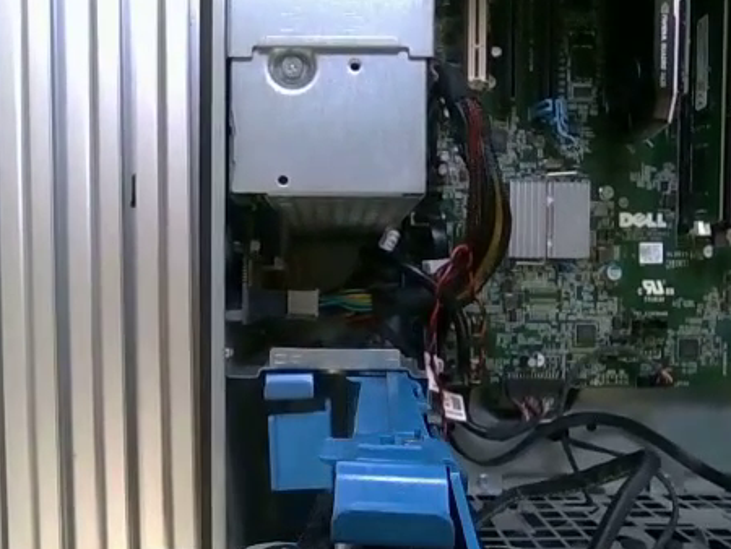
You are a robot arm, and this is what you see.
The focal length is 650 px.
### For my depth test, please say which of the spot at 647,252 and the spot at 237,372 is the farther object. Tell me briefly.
My answer is the spot at 647,252.

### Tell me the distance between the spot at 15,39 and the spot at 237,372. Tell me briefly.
Straight line: 26.9 cm.

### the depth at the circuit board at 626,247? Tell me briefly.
36.2 cm, roughly.

